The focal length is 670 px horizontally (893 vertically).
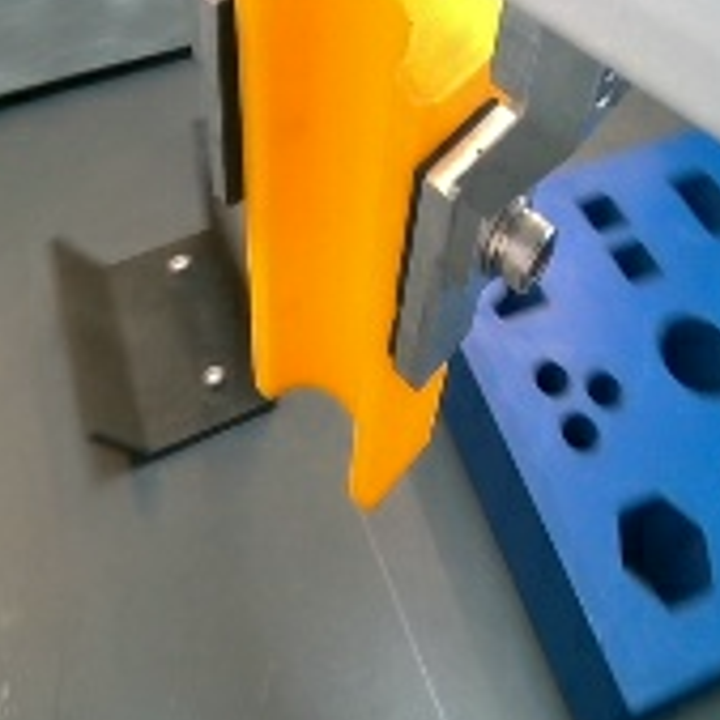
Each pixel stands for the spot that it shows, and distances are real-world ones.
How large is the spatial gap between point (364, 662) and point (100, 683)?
0.424 ft

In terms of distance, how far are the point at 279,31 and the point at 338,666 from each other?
255 mm

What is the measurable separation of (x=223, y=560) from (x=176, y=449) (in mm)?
59

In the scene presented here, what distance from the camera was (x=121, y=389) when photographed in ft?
1.225

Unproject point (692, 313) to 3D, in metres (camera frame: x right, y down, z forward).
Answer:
(0.182, -0.019, 0.386)

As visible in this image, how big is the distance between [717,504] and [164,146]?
0.401 metres

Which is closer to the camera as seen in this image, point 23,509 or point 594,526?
point 594,526

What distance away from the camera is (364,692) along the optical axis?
0.320m

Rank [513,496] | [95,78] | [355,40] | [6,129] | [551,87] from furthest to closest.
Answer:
[95,78] → [6,129] → [513,496] → [355,40] → [551,87]

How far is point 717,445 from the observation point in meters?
0.344

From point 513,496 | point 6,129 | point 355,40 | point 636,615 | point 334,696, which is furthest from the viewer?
point 6,129

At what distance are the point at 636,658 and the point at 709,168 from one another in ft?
0.879

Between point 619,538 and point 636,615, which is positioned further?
point 619,538

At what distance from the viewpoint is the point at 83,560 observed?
1.108 ft

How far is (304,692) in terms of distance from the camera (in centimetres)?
31.7

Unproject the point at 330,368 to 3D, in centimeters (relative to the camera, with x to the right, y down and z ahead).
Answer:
(-0.9, 0.2, 18.8)

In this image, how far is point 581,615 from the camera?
29.9cm

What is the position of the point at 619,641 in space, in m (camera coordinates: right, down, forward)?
(0.109, 0.089, 0.291)

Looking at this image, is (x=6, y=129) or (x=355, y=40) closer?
(x=355, y=40)

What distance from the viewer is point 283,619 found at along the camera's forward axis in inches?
13.11

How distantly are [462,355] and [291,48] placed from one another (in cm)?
24.8

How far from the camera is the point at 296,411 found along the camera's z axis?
395mm

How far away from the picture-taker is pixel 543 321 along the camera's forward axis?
375 millimetres
